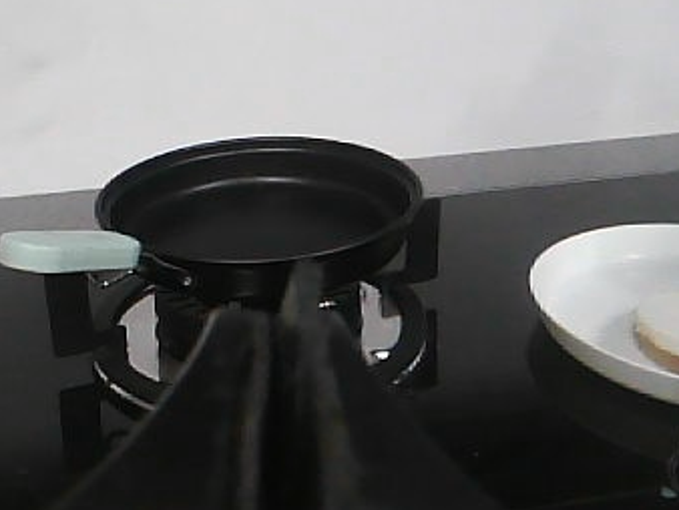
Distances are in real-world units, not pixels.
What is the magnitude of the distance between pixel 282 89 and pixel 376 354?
1.052 feet

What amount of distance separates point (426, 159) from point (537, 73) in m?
0.117

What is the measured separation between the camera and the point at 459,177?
2.553 ft

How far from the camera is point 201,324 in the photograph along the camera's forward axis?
484 mm

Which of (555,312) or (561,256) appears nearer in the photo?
(555,312)

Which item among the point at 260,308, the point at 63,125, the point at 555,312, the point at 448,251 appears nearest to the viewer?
the point at 260,308

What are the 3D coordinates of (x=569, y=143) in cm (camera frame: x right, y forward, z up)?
(19.7, 85.5, 9.6)

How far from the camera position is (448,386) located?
49.7 cm

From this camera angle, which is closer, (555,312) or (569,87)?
(555,312)

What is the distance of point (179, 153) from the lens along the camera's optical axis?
557 millimetres

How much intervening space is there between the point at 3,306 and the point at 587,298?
13.26 inches

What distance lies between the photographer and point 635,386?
1.565 ft

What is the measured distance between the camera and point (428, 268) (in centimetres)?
57.1

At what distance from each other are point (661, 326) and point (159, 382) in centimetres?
24.2

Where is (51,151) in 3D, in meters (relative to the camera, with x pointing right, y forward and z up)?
(-0.220, 0.738, 0.078)

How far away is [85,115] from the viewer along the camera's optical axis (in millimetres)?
733

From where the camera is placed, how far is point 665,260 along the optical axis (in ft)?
1.965

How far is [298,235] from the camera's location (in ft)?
1.760

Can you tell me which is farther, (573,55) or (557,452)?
(573,55)

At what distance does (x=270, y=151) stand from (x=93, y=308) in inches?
5.32

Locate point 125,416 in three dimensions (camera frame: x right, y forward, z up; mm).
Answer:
(-101, 472, -76)

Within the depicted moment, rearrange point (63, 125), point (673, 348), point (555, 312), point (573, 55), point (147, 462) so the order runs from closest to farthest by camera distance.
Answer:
point (147, 462) < point (673, 348) < point (555, 312) < point (63, 125) < point (573, 55)

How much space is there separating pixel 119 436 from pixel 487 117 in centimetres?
47.4
